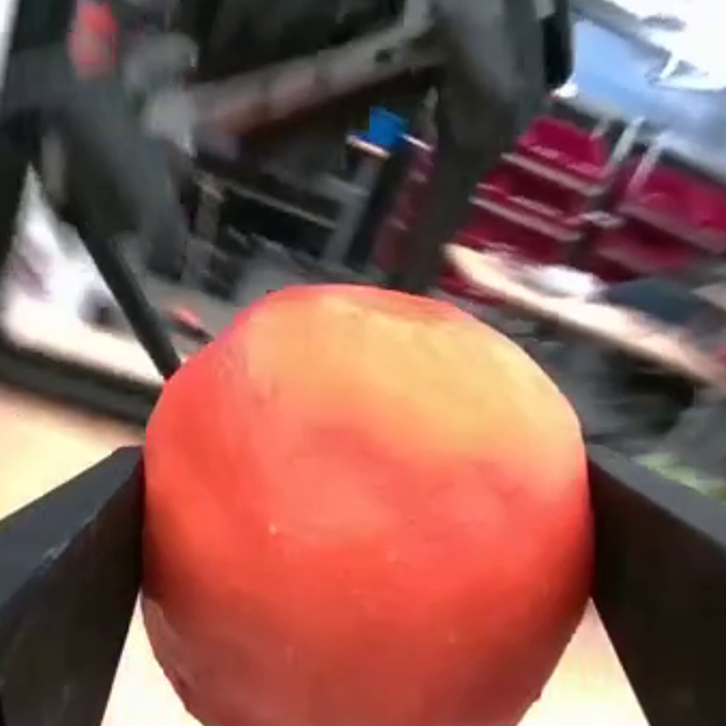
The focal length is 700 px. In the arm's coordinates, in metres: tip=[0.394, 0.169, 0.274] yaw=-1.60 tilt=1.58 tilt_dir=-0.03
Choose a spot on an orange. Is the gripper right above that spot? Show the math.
Orange: pixel (372, 525)
Where the gripper would land: (353, 471)
Error right in the image ≈ -0.002 m
Error up in the image ≈ -0.026 m
Image right, in the arm's axes = (cos(yaw), sin(yaw)) = (cos(-1.60), sin(-1.60)) = (-0.029, -1.000)
Image up, in the arm's axes = (-sin(yaw), cos(yaw)) = (1.000, -0.029)
Move = error right × image right + error up × image up = -0.002 × (-0.029, -1.000) + (-0.026) × (1.000, -0.029) = (-0.026, 0.003) m
New position = tip + move = (0.394, 0.169) + (-0.026, 0.003) = (0.368, 0.172) m
Length of the move = √((-0.026)² + 0.003²) = 0.026 m
Lined up (within 0.02 m)? 0.026 ≥ 0.02, so no
